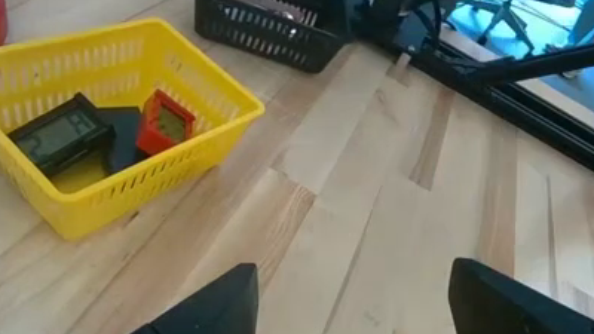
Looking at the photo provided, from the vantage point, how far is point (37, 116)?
1.054 ft

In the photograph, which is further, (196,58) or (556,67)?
(556,67)

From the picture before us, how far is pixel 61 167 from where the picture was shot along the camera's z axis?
0.968 ft

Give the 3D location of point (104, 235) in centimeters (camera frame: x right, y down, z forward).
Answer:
(-11.4, 4.1, 28.8)

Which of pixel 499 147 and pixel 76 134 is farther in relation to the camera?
pixel 499 147

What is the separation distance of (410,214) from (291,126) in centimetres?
12.7

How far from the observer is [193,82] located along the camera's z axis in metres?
0.352

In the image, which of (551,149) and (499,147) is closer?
(499,147)

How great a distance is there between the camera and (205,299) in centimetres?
8.3

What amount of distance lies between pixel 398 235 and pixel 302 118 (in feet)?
0.457

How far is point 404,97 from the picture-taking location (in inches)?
21.16

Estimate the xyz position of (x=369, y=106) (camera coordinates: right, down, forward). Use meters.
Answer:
(0.074, -0.062, 0.496)

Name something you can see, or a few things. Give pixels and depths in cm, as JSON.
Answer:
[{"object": "dark grey block", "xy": [63, 137], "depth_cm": 29.4}]

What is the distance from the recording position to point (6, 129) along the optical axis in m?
0.307

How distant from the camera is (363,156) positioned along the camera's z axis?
43.3 centimetres

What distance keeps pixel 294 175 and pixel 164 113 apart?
11.0 cm

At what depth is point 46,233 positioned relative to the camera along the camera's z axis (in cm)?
27.5

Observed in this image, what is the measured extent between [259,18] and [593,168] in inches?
17.67
